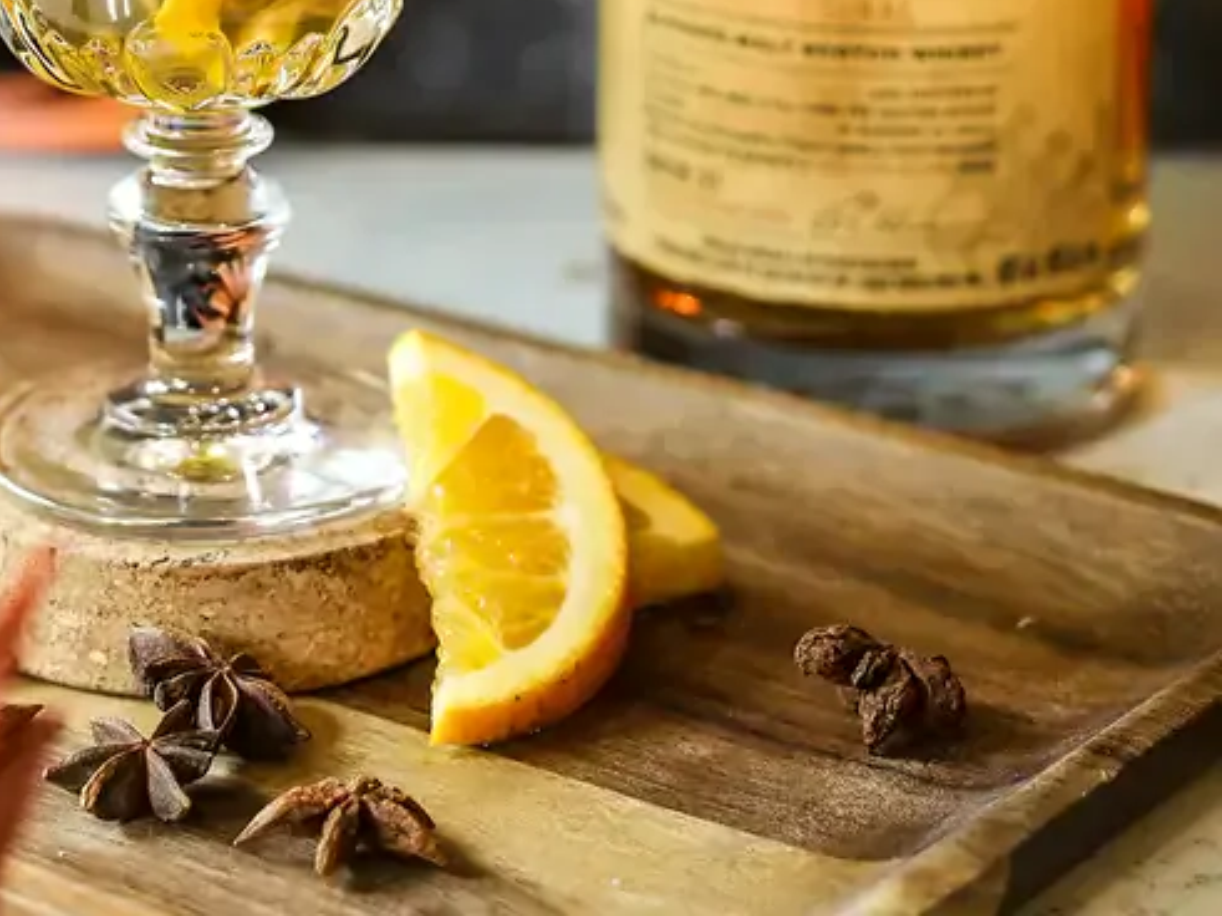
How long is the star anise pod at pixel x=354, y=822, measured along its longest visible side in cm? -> 2.4 centimetres
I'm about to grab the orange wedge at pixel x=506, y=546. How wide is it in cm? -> 3.1 centimetres
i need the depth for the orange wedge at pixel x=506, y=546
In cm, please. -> 69.6 centimetres
